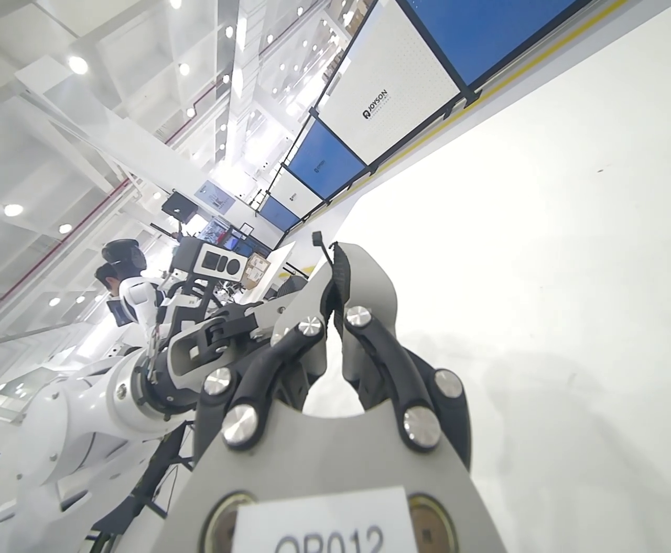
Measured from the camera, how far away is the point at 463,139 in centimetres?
42.8

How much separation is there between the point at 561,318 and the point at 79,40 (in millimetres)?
5662

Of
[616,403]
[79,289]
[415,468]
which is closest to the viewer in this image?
[415,468]

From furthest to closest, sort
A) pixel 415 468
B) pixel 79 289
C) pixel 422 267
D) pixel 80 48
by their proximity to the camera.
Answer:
pixel 79 289 > pixel 80 48 > pixel 422 267 > pixel 415 468

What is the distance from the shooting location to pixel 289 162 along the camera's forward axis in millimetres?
3734

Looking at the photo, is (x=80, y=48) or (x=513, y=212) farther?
(x=80, y=48)

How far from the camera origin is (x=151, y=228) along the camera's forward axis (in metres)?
5.35

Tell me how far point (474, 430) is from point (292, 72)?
24.277 ft

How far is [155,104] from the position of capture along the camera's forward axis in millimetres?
4621

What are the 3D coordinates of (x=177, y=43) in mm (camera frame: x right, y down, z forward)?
(-2896, -3961, 4145)

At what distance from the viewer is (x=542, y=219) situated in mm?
216

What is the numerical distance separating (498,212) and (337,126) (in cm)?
298.5

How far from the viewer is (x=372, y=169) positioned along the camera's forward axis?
307.4 centimetres

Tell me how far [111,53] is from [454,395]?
602.2cm

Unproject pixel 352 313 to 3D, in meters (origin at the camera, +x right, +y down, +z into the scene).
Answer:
(0.005, 0.018, 0.090)

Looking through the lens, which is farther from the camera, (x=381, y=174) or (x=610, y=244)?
(x=381, y=174)

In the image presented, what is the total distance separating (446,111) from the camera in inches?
85.66

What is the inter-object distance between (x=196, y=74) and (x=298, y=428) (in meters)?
6.68

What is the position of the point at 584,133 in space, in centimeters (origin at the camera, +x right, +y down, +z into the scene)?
(24.1, -13.0, 23.3)

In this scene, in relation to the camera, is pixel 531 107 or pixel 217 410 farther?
pixel 531 107

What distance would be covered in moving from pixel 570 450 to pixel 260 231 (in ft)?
18.38

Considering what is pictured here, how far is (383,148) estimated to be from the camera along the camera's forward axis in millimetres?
2767

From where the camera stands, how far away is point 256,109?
5657 mm
